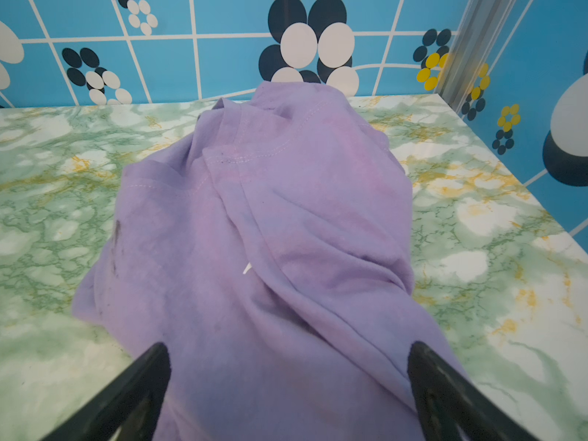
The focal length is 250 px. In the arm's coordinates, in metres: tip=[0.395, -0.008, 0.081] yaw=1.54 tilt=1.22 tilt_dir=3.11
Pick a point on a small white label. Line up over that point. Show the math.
Small white label: at (247, 268)
Where the gripper would land: (283, 391)
Gap right in the image ≈ -0.021 m
Gap up in the image ≈ 0.048 m
Image right, in the arm's axes = (cos(yaw), sin(yaw)) = (cos(1.54), sin(1.54)) = (0.031, 1.000)
Image up, in the arm's axes = (-sin(yaw), cos(yaw)) = (-1.000, 0.031)
Move = gap right * image right + gap up * image up = -0.021 * (0.031, 1.000) + 0.048 * (-1.000, 0.031) = (-0.049, -0.020) m
Goal = tip + move = (0.395, -0.008) + (-0.049, -0.020) = (0.346, -0.028) m
Length of the move = sqrt((-0.049)^2 + (-0.020)^2) = 0.053 m
Lined up before the move (within 0.02 m)? 0.053 >= 0.02, so no
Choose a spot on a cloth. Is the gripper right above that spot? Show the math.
Cloth: at (259, 229)
Where the gripper would land: (283, 391)
Gap right in the image ≈ -0.015 m
Gap up in the image ≈ 0.070 m
Image right, in the arm's axes = (cos(yaw), sin(yaw)) = (cos(1.54), sin(1.54)) = (0.031, 1.000)
Image up, in the arm's axes = (-sin(yaw), cos(yaw)) = (-1.000, 0.031)
Move = gap right * image right + gap up * image up = -0.015 * (0.031, 1.000) + 0.070 * (-1.000, 0.031) = (-0.070, -0.013) m
Goal = tip + move = (0.395, -0.008) + (-0.070, -0.013) = (0.325, -0.021) m
Length of the move = sqrt((-0.070)^2 + (-0.013)^2) = 0.071 m
Lined up (within 0.02 m)? 0.071 >= 0.02, so no
